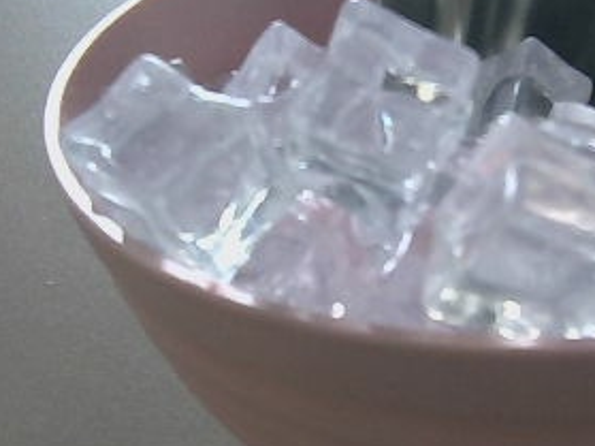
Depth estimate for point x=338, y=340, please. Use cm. 14.1 centimeters
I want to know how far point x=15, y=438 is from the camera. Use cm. 28.5 centimeters
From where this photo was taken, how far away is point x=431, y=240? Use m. 0.197 meters
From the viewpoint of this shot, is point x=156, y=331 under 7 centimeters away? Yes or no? no
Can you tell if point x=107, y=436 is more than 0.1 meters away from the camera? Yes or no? yes
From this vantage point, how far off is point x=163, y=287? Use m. 0.158 meters
